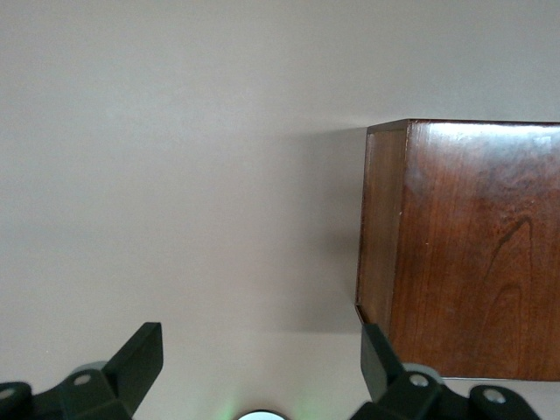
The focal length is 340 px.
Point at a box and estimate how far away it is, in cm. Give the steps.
Pixel: (472, 254)
Endpoints: (456, 376), (462, 122)
Apparent size = √((462 − 456)² + (376 − 122)²) = 254 px
Physical size ≈ 33.9 cm
Depth = focal length × physical size ÷ apparent size = 340 × 33.9 ÷ 254 = 45.4 cm
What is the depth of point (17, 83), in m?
0.597
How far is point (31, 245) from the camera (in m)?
0.656
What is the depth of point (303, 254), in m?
0.653
